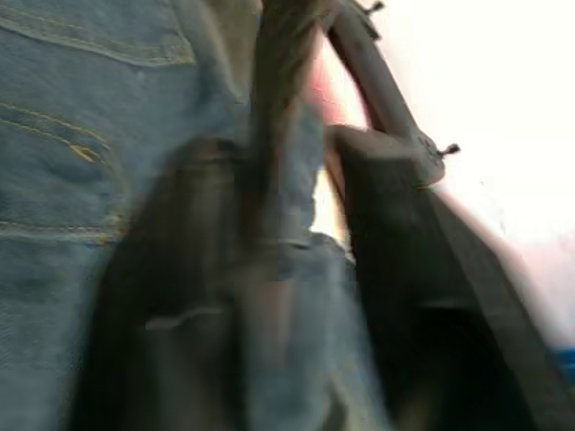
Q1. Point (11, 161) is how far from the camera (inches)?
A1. About 5.7 in.

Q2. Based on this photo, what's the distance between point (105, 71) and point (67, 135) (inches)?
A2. About 1.8 in.

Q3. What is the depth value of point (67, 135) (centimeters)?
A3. About 16.9 cm.

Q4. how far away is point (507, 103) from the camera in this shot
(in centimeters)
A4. About 51.6 cm.

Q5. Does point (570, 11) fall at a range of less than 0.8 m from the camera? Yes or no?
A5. Yes.

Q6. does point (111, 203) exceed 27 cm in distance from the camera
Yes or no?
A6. No.

